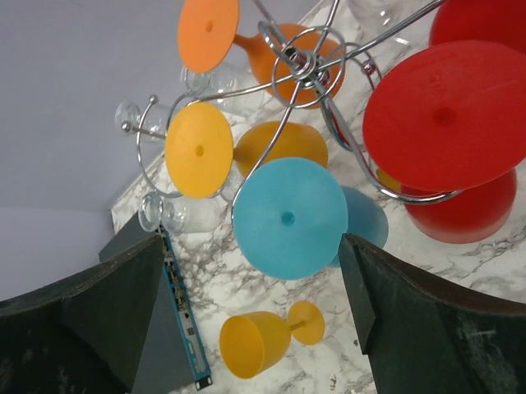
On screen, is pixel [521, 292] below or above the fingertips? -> Below
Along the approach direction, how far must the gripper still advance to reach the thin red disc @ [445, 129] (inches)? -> 1.4 in
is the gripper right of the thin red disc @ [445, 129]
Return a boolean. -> False
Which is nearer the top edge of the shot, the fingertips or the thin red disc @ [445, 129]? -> The thin red disc @ [445, 129]
